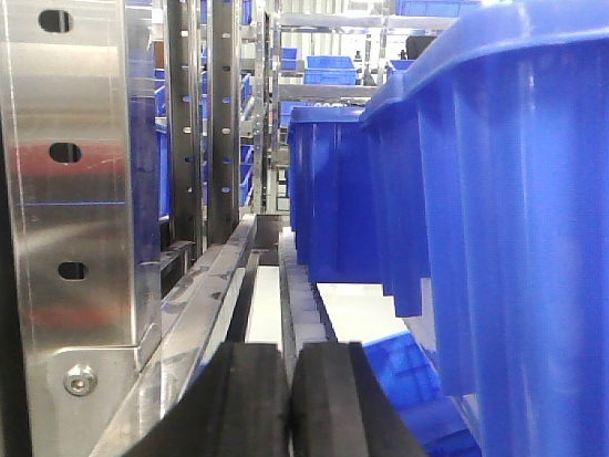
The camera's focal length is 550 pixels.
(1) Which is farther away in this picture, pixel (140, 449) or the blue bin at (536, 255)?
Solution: The blue bin at (536, 255)
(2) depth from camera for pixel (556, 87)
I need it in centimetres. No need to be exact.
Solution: 16 centimetres
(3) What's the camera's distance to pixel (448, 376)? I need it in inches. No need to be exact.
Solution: 10 inches
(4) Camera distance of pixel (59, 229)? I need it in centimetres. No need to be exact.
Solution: 22 centimetres
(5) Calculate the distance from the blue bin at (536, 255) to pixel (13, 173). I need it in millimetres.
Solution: 196 millimetres
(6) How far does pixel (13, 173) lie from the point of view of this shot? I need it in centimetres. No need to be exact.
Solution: 22 centimetres
